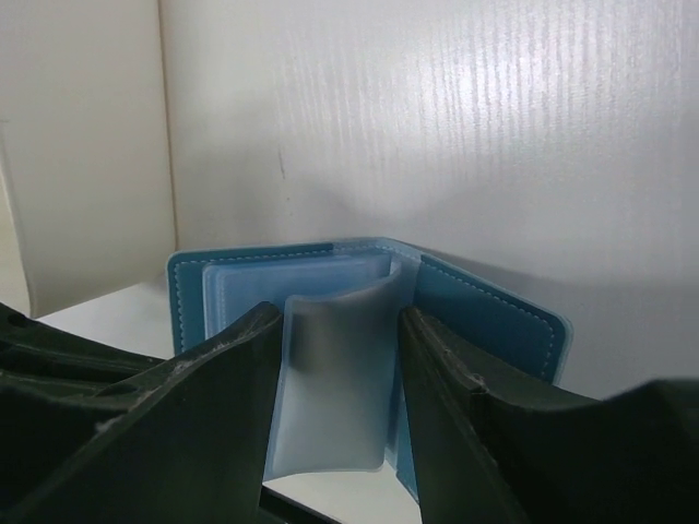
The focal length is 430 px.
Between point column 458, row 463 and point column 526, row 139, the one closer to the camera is point column 458, row 463.
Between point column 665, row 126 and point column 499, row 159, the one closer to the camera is point column 665, row 126.
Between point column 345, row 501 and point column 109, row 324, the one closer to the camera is point column 345, row 501.
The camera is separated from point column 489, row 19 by 0.133 metres.
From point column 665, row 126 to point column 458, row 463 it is 0.109 metres.
